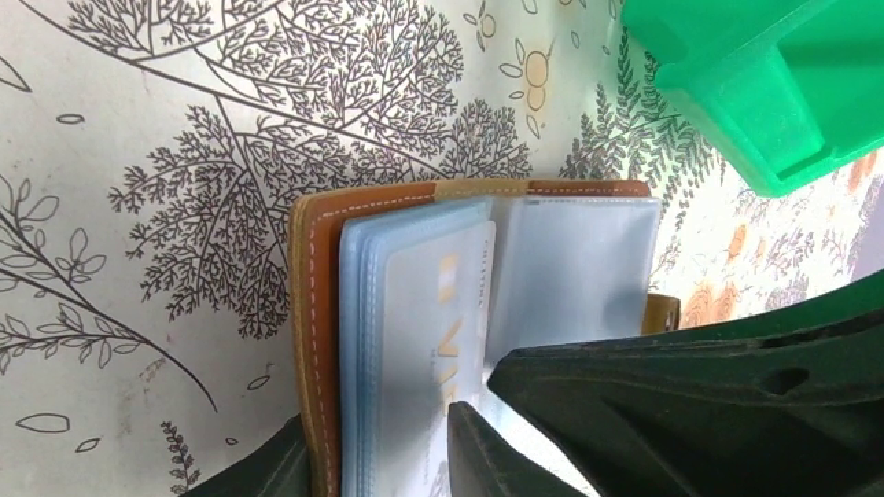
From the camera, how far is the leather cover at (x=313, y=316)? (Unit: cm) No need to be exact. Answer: 11 cm.
